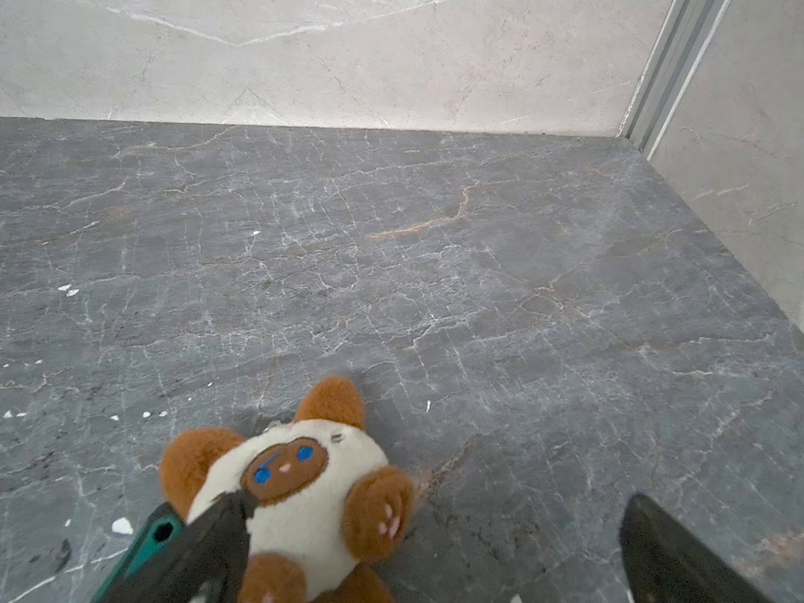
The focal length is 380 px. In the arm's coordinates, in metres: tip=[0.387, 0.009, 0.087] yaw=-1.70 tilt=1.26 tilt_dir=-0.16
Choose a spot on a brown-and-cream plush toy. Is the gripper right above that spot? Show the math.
Brown-and-cream plush toy: pixel (326, 524)
Where the gripper would land: (432, 582)
Error right in the picture ≈ -0.038 m
Error up in the picture ≈ 0.007 m
Picture right, in the arm's axes = (cos(yaw), sin(yaw)) = (cos(-1.70), sin(-1.70)) = (-0.129, -0.992)
Picture up, in the arm's axes = (-sin(yaw), cos(yaw)) = (0.992, -0.129)
Move = error right · picture right + error up · picture up = -0.038 · (-0.129, -0.992) + 0.007 · (0.992, -0.129) = (0.012, 0.037) m
New position = tip + move = (0.387, 0.009) + (0.012, 0.037) = (0.399, 0.046) m
Distance to move = √(0.012² + 0.037²) = 0.039 m
Lined up (within 0.02 m)? 0.039 ≥ 0.02, so no
